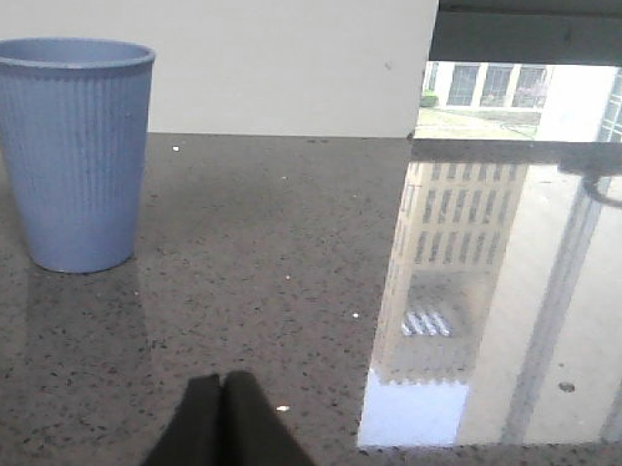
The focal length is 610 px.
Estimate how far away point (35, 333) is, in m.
0.267
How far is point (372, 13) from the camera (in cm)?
52.5
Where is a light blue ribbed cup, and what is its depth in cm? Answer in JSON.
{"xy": [69, 97], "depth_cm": 26.1}
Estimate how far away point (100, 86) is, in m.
0.263
